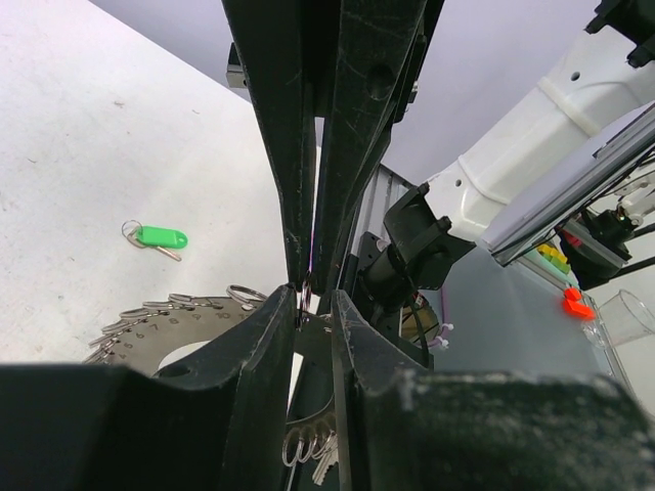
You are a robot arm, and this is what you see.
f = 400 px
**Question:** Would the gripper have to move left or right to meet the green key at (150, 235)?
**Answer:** Should be left.

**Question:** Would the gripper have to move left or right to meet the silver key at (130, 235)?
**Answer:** Should be left.

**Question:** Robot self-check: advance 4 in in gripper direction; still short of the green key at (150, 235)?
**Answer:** Yes

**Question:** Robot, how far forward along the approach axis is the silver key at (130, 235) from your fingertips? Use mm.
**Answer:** The silver key at (130, 235) is 166 mm ahead.

